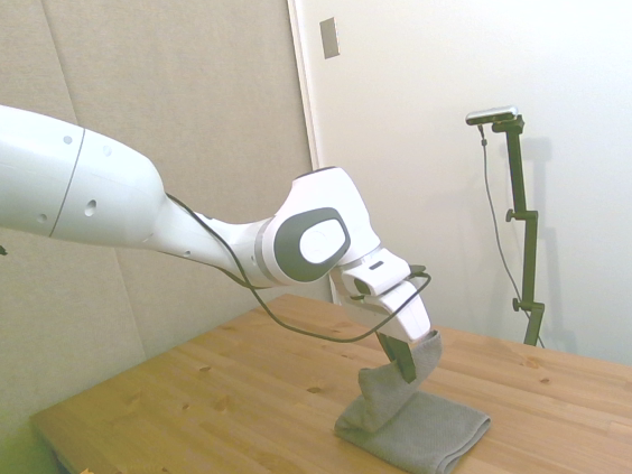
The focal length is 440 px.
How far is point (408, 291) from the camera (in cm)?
57.9
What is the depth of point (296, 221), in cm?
53.6
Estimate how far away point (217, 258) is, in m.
0.595
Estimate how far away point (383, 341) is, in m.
0.684
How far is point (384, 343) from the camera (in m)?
0.685
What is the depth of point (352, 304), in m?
0.702
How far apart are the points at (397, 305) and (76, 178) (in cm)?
37.4
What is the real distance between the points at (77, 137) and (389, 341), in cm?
46.9
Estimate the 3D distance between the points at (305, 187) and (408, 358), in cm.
30.1
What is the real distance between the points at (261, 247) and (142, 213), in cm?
15.2
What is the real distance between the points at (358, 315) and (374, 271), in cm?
14.1
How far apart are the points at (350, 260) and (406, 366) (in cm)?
19.7
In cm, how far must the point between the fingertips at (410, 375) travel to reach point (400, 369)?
2.4
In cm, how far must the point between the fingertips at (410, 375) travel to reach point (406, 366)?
2.7
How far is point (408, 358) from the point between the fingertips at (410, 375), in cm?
3.8
